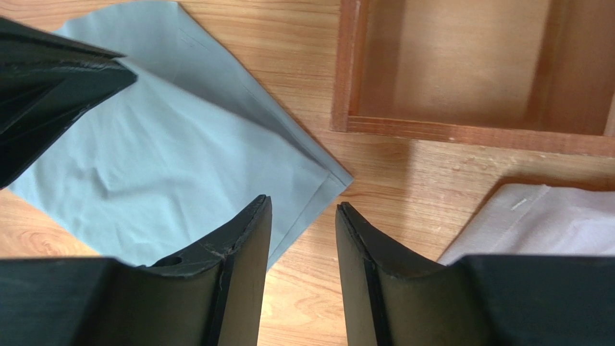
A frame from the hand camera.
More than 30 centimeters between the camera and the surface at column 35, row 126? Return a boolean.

False

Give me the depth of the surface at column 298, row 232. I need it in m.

0.178

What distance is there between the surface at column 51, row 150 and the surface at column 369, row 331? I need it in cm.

24.4

